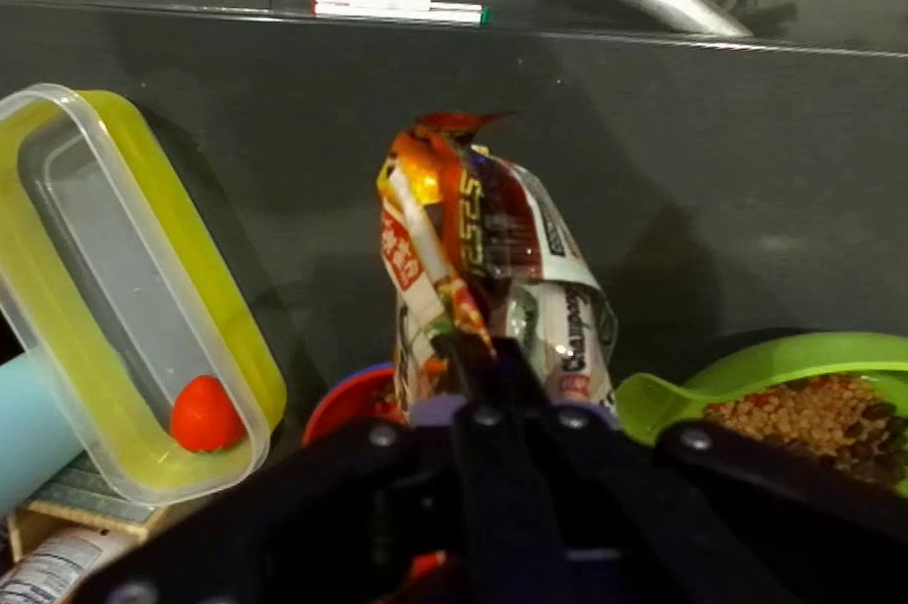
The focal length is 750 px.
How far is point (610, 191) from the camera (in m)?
0.372
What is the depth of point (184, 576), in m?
0.090
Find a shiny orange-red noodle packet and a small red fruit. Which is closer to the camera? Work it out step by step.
Shiny orange-red noodle packet: at (461, 228), depth: about 17.8 cm
Small red fruit: at (208, 414), depth: about 44.1 cm
Compare the depths: 17.8 < 44.1
Closer: shiny orange-red noodle packet
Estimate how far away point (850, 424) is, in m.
0.359
